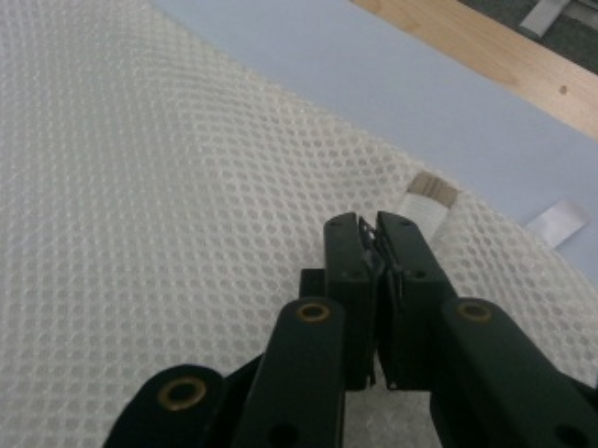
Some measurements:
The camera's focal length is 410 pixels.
### Would you say point (x=384, y=385) sits under 3 centimetres away from the camera? Yes or no?
No

### Tell which is farther away: point (x=213, y=170) or point (x=483, y=71). Tell me briefly.
Probably point (x=483, y=71).

### Tell me the distance from the viewpoint to point (x=341, y=182). Answer in a sentence.
Point (x=341, y=182) sits about 11 centimetres away.

### Is it the case that point (x=150, y=23) lies farther from the camera than point (x=555, y=266)? Yes or no?
Yes

### So how far away from us is point (x=488, y=150) in this picture? Tell me briefly.
About 14 centimetres from the camera.

### how far is point (x=213, y=170) from point (x=488, y=150) in real life
Tell me briefly.
Roughly 9 centimetres in a straight line.

